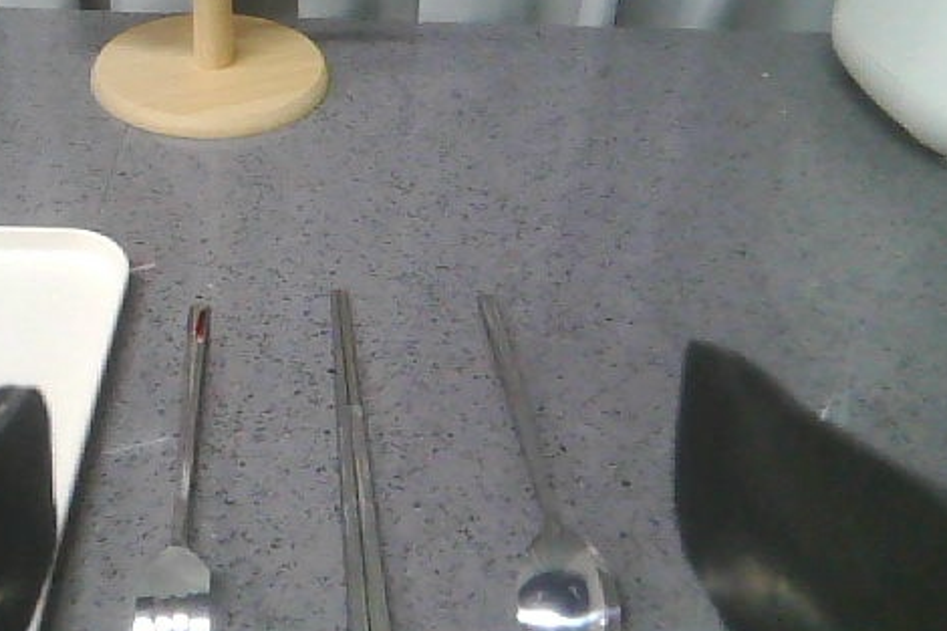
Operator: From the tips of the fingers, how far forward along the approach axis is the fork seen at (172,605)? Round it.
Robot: Approx. 0.16 meters
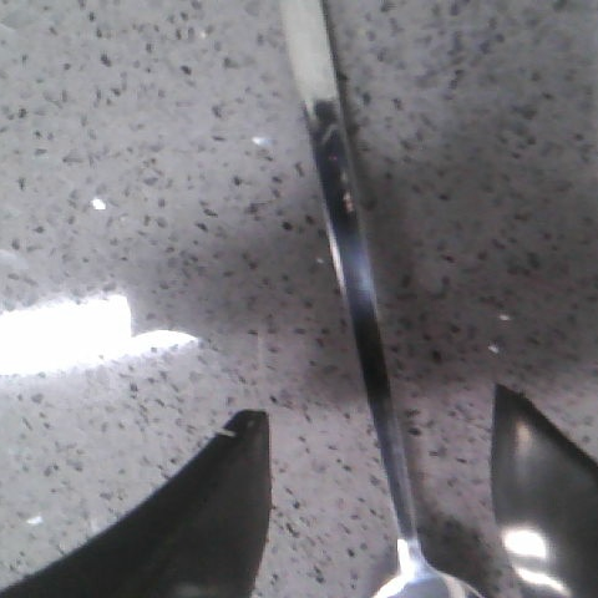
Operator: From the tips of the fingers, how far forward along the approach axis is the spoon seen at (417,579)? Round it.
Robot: Approx. 0.03 meters
